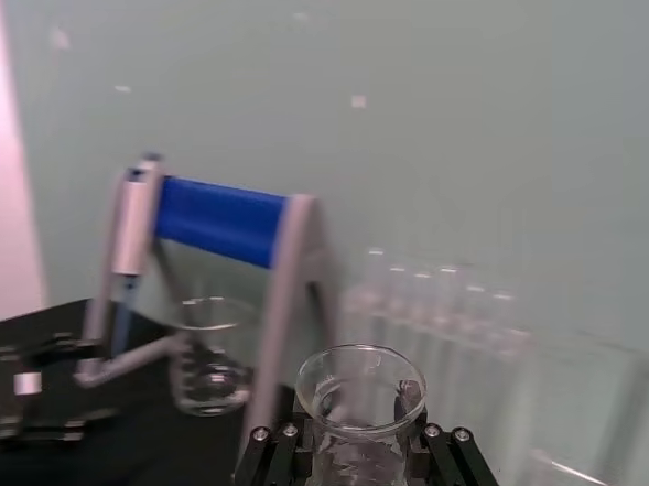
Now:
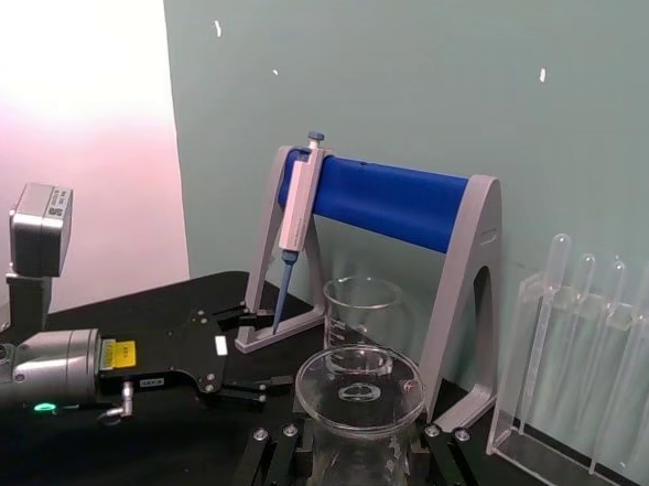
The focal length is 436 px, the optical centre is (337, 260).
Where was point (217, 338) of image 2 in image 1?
[21, 376]
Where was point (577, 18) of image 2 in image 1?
[381, 51]
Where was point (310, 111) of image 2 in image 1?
[159, 130]
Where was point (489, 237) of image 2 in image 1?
[315, 253]
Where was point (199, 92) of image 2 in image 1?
[45, 105]
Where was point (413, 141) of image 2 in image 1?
[256, 161]
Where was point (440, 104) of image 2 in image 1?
[276, 125]
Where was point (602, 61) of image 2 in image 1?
[402, 90]
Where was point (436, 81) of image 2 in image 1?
[271, 102]
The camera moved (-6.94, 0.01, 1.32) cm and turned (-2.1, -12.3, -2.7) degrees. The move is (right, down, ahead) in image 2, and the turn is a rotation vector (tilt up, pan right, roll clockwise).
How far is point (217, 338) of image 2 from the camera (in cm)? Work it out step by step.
Same point in image 1: (21, 376)
Lens distortion: small
With the camera's turn undone = (21, 376) rotated by (2.1, 12.3, 2.7) degrees = (144, 335)
Disparity in x = 144 - 217 = -73 px
Pixels from centre = 144 - 337 = -193 px
Depth = (focal length * move right - pixels from centre * move ahead) / disparity = (436 * (-6.94) - (-193) * 1.32) / (-73) = (-3025.84 - (-254.76)) / (-73) = -2771.08 / (-73) = 38.0 cm
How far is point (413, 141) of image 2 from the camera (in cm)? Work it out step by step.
Same point in image 1: (256, 161)
Lens distortion: small
With the camera's turn undone = (256, 161) rotated by (2.1, 12.3, 2.7) degrees = (355, 144)
Disparity in x = 355 - 413 = -58 px
Pixels from centre = 355 - 337 = 18 px
Depth = (focal length * move right - pixels from centre * move ahead) / disparity = (436 * (-6.94) - 18 * 1.32) / (-58) = (-3025.84 - 23.76) / (-58) = -3049.6 / (-58) = 52.6 cm
